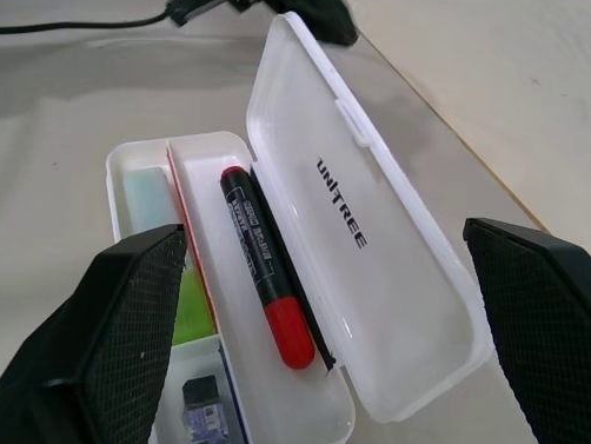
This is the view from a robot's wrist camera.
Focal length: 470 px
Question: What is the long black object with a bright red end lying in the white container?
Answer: It is a marker pen with a red cap.

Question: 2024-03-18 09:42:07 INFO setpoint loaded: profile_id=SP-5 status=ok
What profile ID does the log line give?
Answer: The profile ID is SP-5.

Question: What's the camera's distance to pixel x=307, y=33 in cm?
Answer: It's about 20.8 cm away.

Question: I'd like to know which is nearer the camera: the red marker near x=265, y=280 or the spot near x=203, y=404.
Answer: The spot near x=203, y=404 sits closer.

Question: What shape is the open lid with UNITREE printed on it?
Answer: A long rectangle with rounded corners.

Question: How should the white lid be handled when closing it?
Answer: Swing it gently over on its hinged side and make sure nothing sticks out of the case before pressing it shut.

